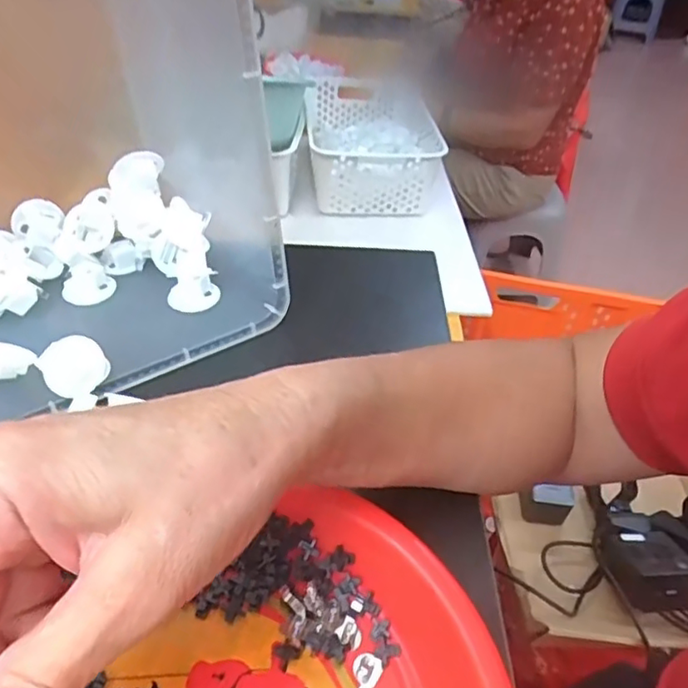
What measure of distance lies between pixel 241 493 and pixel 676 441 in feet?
0.63

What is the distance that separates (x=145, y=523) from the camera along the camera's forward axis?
0.15m

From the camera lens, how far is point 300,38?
5.184 ft

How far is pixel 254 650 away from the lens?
0.793ft

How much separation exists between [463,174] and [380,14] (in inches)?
36.54

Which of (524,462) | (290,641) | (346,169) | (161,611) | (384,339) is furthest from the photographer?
(346,169)

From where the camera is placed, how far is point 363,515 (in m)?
0.27

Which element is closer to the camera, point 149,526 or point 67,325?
point 149,526

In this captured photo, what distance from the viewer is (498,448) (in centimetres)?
27.9

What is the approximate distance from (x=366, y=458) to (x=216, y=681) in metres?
0.10

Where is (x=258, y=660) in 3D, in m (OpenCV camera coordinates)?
(-0.034, 0.127, 0.239)

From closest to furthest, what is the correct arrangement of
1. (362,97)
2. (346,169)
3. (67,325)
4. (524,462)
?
(524,462) < (67,325) < (346,169) < (362,97)

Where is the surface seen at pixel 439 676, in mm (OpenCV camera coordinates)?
(38, 130, 231)

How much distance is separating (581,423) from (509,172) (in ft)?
3.86

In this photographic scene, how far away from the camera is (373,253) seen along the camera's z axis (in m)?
0.47

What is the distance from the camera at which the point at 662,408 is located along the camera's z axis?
0.834 feet

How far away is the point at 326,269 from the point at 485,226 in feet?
3.78

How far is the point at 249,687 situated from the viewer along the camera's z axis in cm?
23.1

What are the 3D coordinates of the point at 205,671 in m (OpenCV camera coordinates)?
(-0.055, 0.129, 0.235)

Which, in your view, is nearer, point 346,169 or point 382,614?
point 382,614

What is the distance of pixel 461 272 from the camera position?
3.611 ft

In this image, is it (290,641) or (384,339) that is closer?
(290,641)

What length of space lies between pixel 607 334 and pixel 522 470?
92 mm
